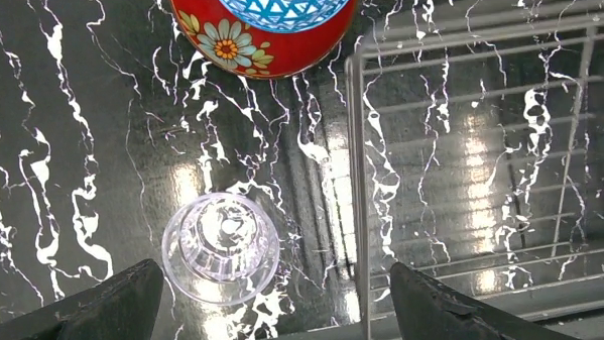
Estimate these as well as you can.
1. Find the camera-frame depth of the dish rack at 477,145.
14.7 inches.
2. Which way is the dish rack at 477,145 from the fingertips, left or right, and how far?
Right: 7.4 inches.
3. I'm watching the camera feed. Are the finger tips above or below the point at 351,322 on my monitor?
Above.
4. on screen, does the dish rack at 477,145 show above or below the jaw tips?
Above.
